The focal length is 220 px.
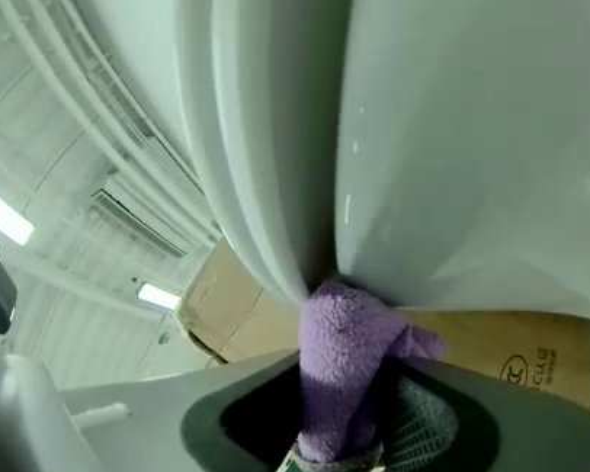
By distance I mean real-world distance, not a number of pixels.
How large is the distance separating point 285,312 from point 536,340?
0.341 metres

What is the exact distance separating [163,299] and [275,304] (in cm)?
282.3

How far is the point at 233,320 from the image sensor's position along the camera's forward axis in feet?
0.983

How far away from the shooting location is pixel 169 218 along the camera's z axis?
7.765 ft

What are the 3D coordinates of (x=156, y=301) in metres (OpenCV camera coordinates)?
(-1.668, 0.749, 2.440)

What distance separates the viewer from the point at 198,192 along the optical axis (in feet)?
8.380

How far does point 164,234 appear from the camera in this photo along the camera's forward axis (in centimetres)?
241.2

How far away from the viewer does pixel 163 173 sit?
2.080 meters

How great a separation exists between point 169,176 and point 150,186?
263 mm

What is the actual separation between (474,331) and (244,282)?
31.8 centimetres

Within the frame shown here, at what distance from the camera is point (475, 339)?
192 millimetres

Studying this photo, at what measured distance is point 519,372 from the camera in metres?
0.151

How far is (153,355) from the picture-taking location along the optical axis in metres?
2.826

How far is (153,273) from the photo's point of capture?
2624 millimetres

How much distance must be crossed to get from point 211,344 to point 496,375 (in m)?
0.376

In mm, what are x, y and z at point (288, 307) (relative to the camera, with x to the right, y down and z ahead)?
(-11, 94, 287)

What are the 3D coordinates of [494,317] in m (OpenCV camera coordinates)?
(0.245, 0.105, 0.193)

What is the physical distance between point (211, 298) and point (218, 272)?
0.041 meters
